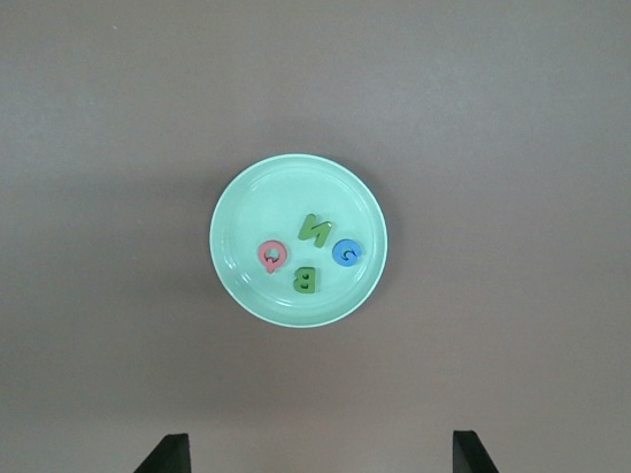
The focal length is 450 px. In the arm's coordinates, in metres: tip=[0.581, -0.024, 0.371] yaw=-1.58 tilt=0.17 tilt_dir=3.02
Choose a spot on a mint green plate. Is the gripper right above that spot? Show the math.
Mint green plate: at (318, 284)
Going straight down, the gripper lands at: (344, 241)
Offset right in the image ≈ -0.032 m
Offset up in the image ≈ -0.054 m
Image right, in the arm's axes = (cos(yaw), sin(yaw)) = (cos(-1.58), sin(-1.58)) = (-0.009, -1.000)
Image up, in the arm's axes = (-sin(yaw), cos(yaw)) = (1.000, -0.009)
Move = offset right × image right + offset up × image up = -0.032 × (-0.009, -1.000) + (-0.054) × (1.000, -0.009) = (-0.054, 0.032) m
Target = tip + move = (0.581, -0.024) + (-0.054, 0.032) = (0.527, 0.008) m
Distance to move = √((-0.054)² + 0.032²) = 0.063 m
Lined up (within 0.02 m)? 0.063 ≥ 0.02, so no
